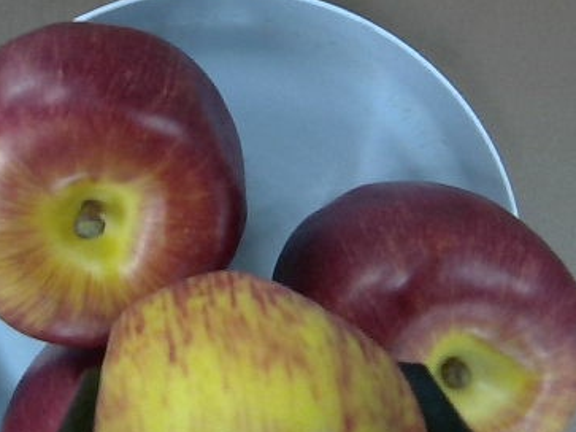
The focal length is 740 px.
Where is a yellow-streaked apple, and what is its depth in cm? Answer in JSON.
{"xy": [259, 407], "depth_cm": 10.5}
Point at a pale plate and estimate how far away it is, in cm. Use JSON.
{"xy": [387, 96], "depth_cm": 21.4}
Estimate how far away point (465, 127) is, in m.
0.209
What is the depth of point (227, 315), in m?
0.119
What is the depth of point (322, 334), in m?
0.118
